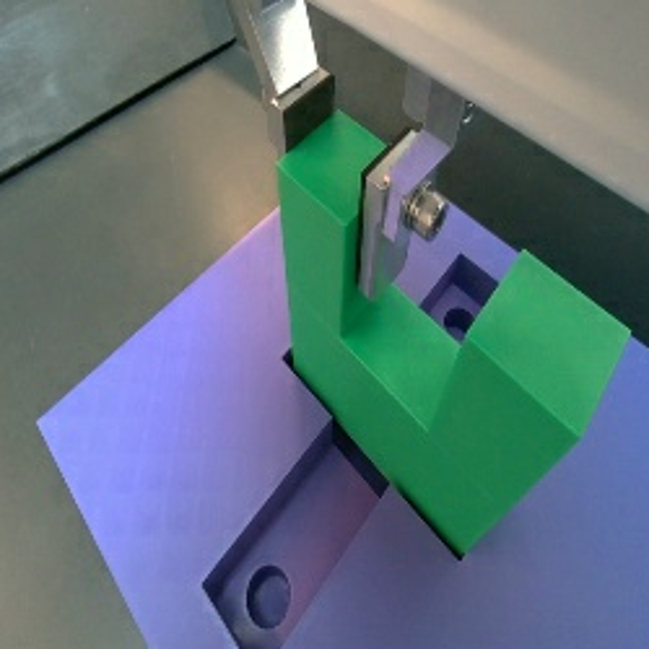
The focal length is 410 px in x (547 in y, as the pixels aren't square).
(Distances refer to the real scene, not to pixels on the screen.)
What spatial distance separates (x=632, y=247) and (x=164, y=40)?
0.429m

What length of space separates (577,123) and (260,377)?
0.158 metres

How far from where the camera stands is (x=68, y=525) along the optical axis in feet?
0.714

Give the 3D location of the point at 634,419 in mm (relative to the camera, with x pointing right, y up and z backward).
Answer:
(144, -33, -188)

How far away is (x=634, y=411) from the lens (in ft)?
0.621

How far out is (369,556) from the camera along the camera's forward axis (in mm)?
161

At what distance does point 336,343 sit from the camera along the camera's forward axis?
0.159 metres

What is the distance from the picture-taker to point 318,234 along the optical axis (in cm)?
13.2

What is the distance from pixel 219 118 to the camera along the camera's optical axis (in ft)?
1.262

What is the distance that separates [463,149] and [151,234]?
0.816ft

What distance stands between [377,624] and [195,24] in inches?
17.69

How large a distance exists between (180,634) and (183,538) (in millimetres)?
26

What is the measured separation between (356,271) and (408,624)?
0.329ft

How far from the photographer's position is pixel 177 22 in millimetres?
413

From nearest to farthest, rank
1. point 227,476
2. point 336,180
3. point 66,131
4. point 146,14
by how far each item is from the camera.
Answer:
point 336,180 < point 227,476 < point 66,131 < point 146,14

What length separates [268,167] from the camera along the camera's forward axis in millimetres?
352

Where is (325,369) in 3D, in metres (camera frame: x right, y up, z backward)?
(0.001, -0.015, -0.178)

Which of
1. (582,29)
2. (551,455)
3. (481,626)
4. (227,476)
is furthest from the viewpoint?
(227,476)

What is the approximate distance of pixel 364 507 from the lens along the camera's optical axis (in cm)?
19.0

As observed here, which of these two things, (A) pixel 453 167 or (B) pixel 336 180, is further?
(A) pixel 453 167

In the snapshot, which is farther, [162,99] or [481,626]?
[162,99]

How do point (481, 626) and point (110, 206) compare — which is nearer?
point (481, 626)

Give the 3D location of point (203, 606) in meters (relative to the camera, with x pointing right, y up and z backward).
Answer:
(-0.046, -0.080, -0.153)
